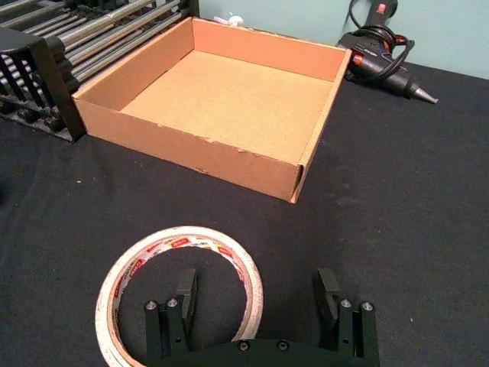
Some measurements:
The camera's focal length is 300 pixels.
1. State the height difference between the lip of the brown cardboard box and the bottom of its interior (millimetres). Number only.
38
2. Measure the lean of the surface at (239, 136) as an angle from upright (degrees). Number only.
90
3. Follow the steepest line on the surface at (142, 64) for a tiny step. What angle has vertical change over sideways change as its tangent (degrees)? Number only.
89
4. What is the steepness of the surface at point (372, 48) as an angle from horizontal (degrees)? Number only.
26
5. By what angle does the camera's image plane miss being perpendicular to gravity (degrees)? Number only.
42
